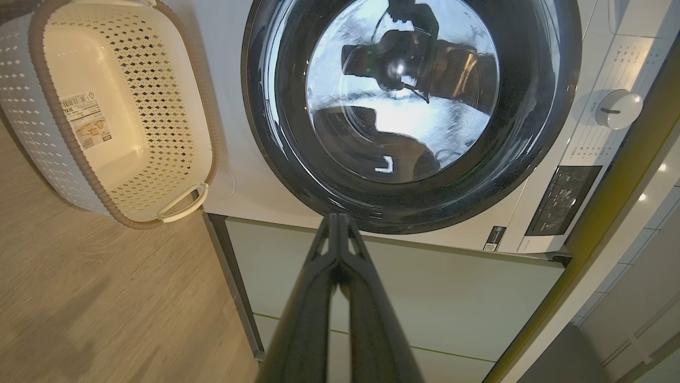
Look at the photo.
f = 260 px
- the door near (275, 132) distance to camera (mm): 448
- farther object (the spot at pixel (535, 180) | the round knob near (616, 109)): spot at pixel (535, 180)
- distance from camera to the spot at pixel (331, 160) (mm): 478
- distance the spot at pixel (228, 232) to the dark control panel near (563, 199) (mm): 708
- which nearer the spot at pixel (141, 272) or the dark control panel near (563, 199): dark control panel near (563, 199)
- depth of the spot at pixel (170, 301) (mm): 603
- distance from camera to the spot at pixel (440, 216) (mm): 457
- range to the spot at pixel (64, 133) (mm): 265
